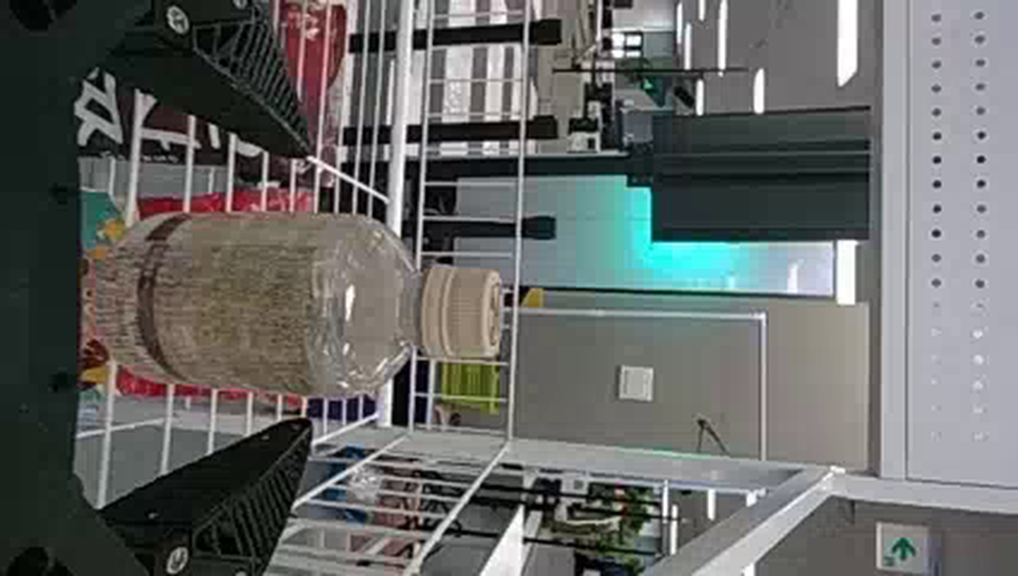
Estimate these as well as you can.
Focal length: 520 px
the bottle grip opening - 0.06 m
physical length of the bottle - 0.13 m
